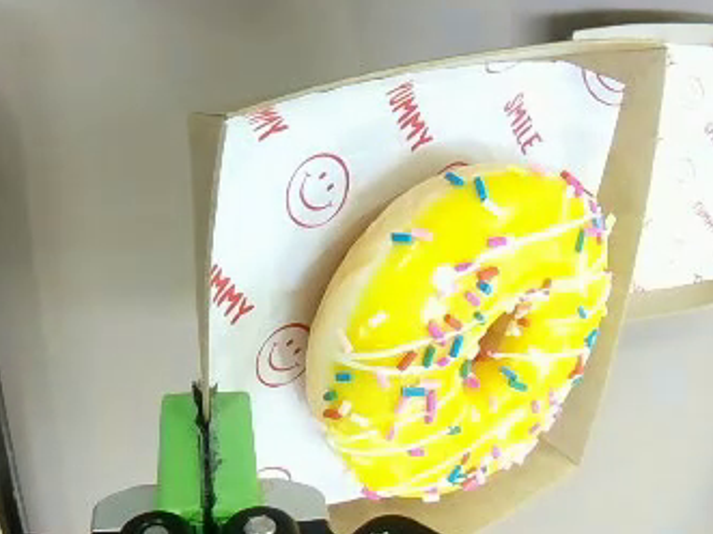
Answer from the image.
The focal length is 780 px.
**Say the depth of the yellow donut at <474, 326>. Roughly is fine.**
19 centimetres.

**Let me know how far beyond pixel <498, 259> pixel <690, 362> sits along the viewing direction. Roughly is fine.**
28 centimetres.

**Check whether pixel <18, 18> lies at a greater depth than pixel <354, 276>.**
Yep.

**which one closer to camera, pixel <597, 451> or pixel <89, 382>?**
Pixel <89, 382>.

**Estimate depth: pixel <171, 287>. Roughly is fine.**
36 centimetres.

